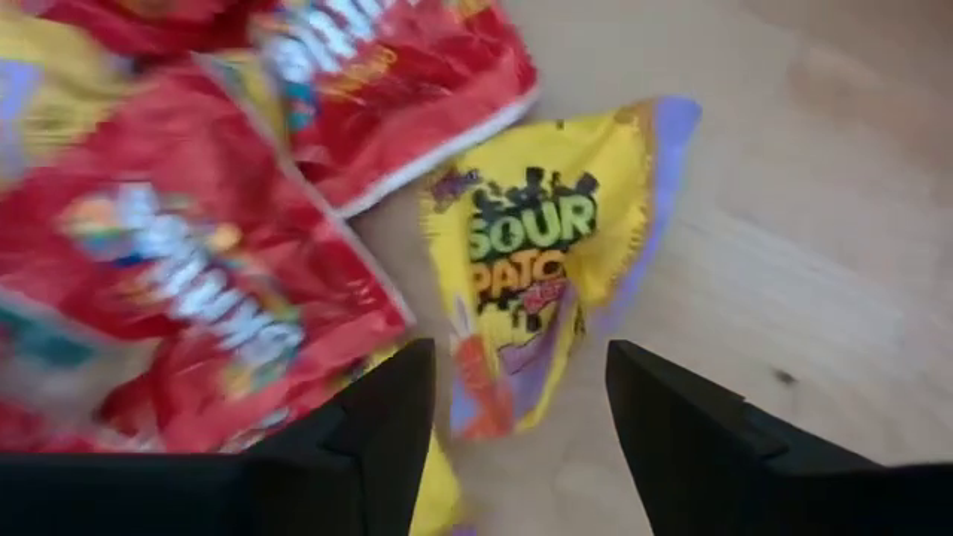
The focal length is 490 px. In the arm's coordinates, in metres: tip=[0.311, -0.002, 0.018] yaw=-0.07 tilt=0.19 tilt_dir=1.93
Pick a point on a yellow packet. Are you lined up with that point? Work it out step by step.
Yellow packet: pixel (544, 276)
Spot straight below the gripper: (526, 337)
Offset right in the image ≈ 0.005 m
Offset up in the image ≈ 0.016 m
Image right, in the arm's axes = (cos(yaw), sin(yaw)) = (cos(-0.07), sin(-0.07)) = (0.998, -0.070)
Image up, in the arm's axes = (-sin(yaw), cos(yaw)) = (0.070, 0.998)
Move = offset right * image right + offset up * image up = 0.005 * (0.998, -0.070) + 0.016 * (0.070, 0.998) = (0.006, 0.016) m
New position = tip + move = (0.311, -0.002) + (0.006, 0.016) = (0.317, 0.014) m
Distance to move = sqrt(0.006^2 + 0.016^2) = 0.017 m
Lined up (within 0.02 m)? 0.017 < 0.02, so yes
